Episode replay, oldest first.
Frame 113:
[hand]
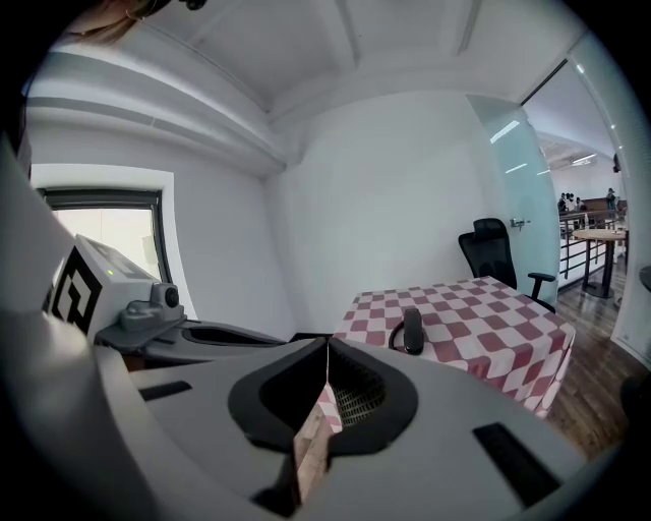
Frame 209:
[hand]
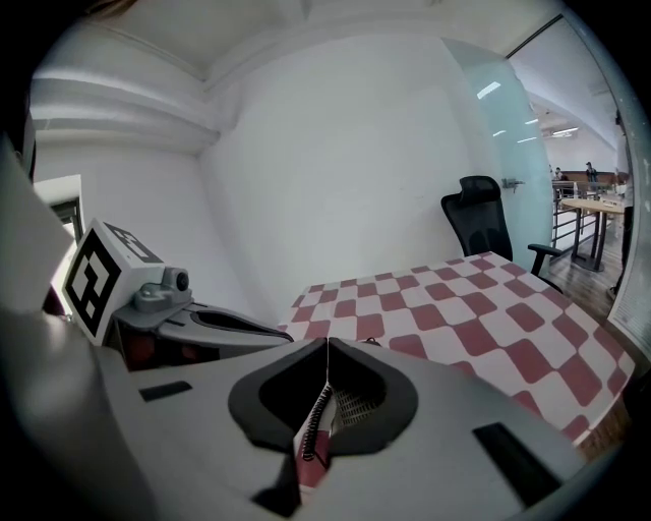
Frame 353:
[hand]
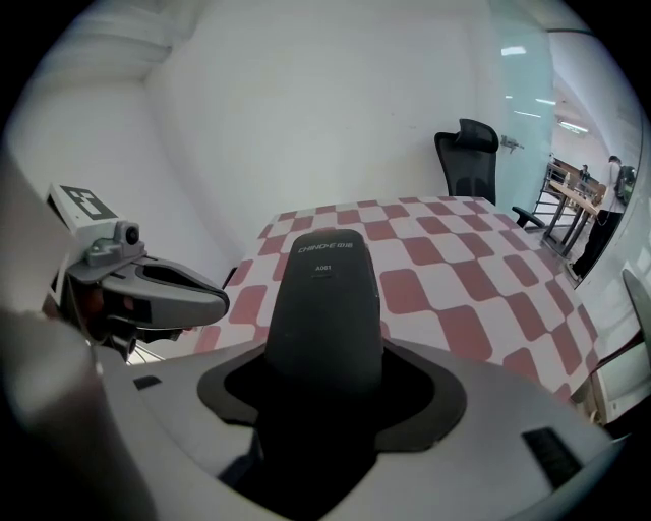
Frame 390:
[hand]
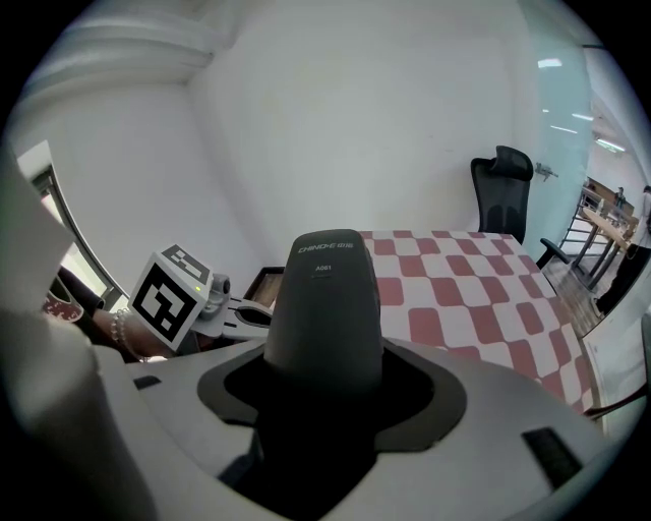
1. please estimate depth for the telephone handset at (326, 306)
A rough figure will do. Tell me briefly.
Close to 8cm.
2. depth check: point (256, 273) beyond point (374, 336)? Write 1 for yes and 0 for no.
1
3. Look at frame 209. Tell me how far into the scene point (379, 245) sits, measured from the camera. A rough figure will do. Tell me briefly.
Somewhere near 108cm.
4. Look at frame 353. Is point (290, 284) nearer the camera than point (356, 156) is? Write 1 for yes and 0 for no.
1
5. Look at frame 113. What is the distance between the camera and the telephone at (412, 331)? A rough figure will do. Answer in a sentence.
That's 38cm.
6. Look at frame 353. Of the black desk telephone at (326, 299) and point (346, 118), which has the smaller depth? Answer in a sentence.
It looks like the black desk telephone at (326, 299) is nearer.
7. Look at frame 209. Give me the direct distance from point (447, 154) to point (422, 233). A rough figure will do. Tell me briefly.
roughly 61cm
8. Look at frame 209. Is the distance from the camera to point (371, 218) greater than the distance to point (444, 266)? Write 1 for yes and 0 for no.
1
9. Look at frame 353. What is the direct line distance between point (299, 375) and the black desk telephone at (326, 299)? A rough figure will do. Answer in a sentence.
It's about 4cm.
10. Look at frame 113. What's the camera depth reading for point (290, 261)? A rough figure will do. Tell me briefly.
Looks like 166cm.
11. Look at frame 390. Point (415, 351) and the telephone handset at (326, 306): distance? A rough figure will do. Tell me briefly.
Estimated: 6cm.
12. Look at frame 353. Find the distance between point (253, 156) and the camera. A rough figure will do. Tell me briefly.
Around 81cm.
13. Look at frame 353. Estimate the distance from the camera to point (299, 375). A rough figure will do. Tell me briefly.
6cm.
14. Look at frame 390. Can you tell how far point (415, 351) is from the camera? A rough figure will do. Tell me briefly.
Roughly 7cm.
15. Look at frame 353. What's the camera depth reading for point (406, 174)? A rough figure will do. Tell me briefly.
88cm, roughly.
